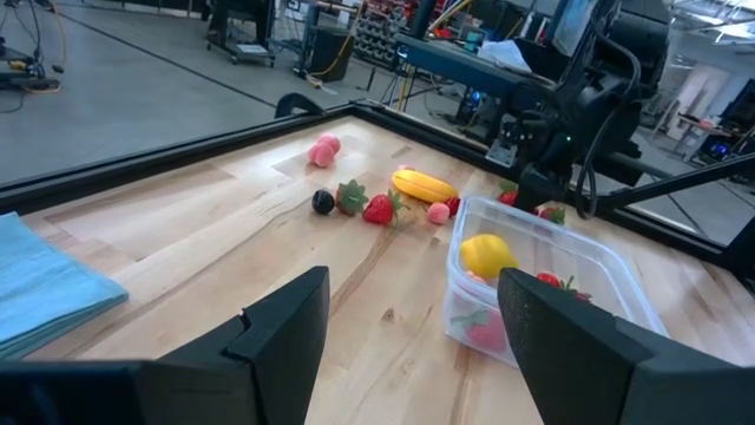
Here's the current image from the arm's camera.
Estimate how much forward motion is left before the fingertips draw level with the dark fruit near (323, 202). (in mm) Leave out the unit. -> 317
Estimate how much forward motion is left before the fingertips draw level with the lemon. (in mm) Leave out the unit. -> 242
Estimate how much forward motion is left before the fingertips draw level with the banana. (in mm) Leave out the unit. -> 430
Looking at the image, how far left or right of the fingertips is the dark fruit near (323, 202), in mm? -> left 76
Does the lemon sit on the left-hand side of the gripper in this picture? Reply YES or NO. -> NO
